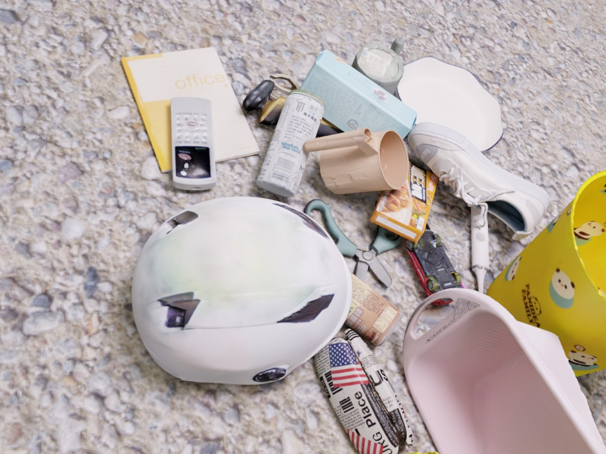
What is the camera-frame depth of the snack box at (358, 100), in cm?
87.7
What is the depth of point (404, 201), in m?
0.857
